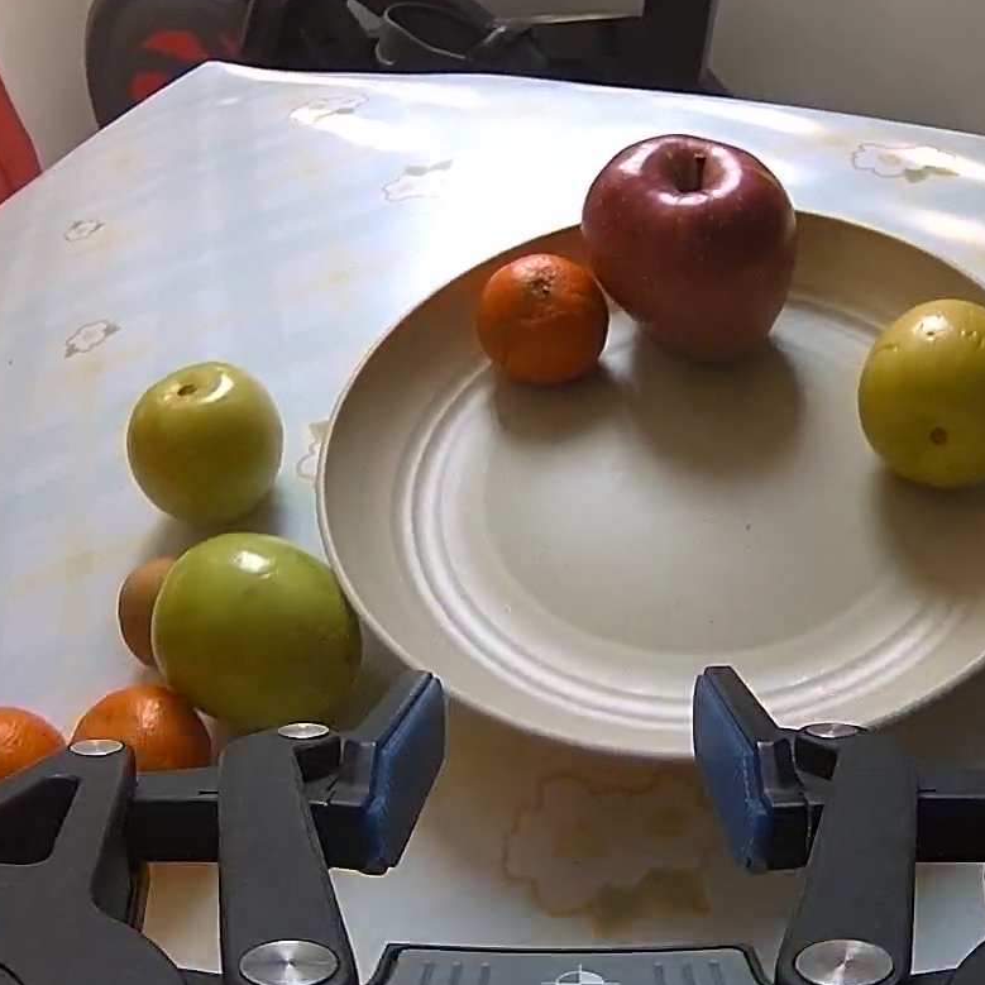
**Question:** Does the red apple seen at (685, 219) fit in 3 cm of space side to side? (Y/N)
**Answer:** N

**Question:** Determine the distance from the cream plate seen at (615, 532) to the yellow-green fruit seen at (945, 385). (Unit: cm)
**Answer:** 9.1

**Question:** Hey, which is nearer the camera, the yellow-green fruit seen at (945, 385) or the red apple seen at (685, 219)?
**Answer:** yellow-green fruit

